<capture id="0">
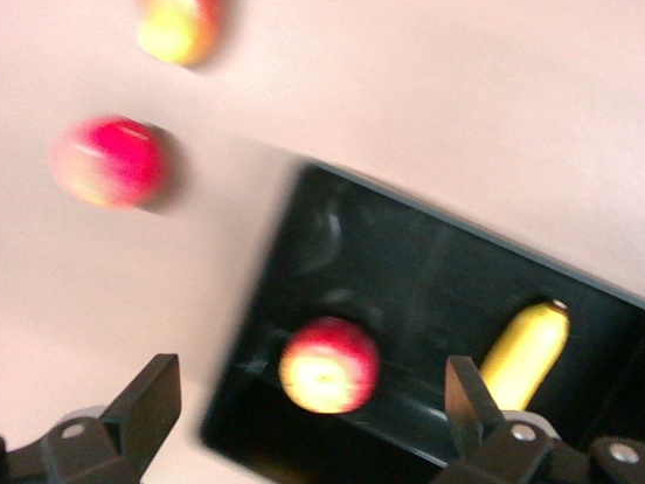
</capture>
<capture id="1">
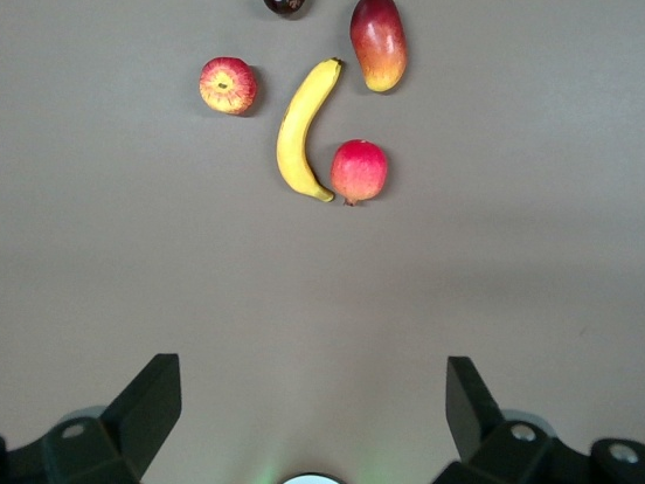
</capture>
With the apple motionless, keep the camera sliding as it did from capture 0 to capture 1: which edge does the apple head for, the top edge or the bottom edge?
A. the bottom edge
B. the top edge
B
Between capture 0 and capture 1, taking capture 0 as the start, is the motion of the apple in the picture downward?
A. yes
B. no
B
